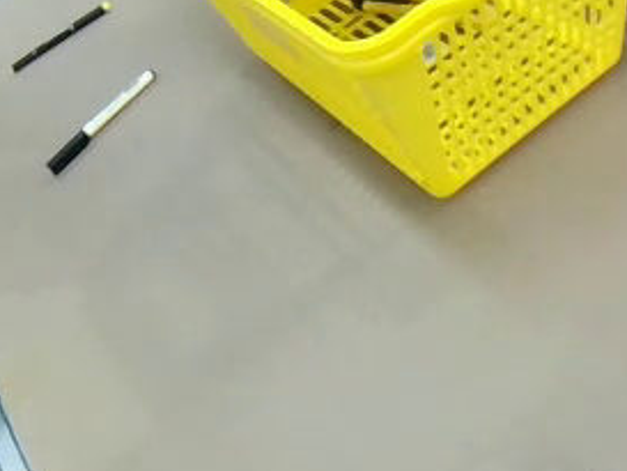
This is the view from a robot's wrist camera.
The 3D distance between the desk @ (x=350, y=366) and the spot at pixel (x=386, y=217) comes to 119 millimeters.
The camera depth at the desk @ (x=350, y=366) is 547 millimeters.
From the lens, the spot at pixel (x=386, y=217) is about 606 millimeters away.
From the viewpoint of this photo, the spot at pixel (x=127, y=403) is 593 millimeters away.
Depth-wise, of the spot at pixel (x=322, y=207) and the spot at pixel (x=159, y=26), the nearer is the spot at pixel (x=322, y=207).
The estimated depth of the spot at pixel (x=14, y=419) from the camera is 624 millimeters.
